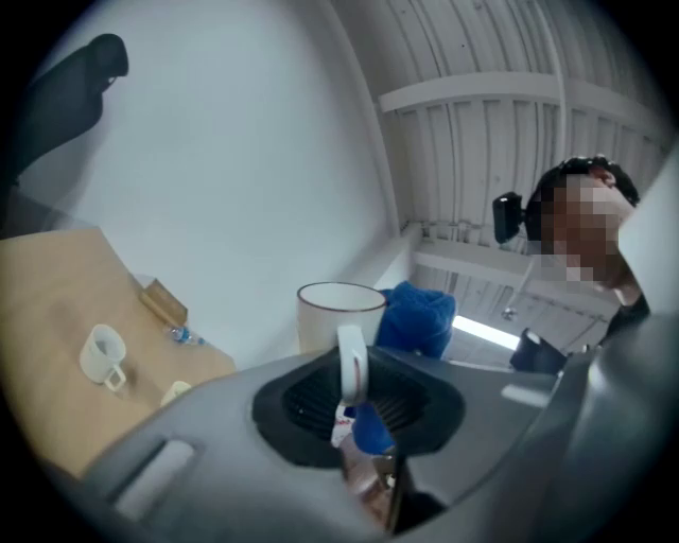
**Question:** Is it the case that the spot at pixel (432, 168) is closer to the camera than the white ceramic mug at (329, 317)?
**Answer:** no

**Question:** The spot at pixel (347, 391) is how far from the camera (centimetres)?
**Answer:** 8.9 centimetres

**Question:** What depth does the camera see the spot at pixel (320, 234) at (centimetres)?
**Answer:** 110.9 centimetres

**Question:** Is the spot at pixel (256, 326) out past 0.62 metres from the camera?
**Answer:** yes

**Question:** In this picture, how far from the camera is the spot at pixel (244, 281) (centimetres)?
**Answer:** 81.3 centimetres

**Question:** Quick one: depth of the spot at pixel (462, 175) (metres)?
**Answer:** 1.171 metres

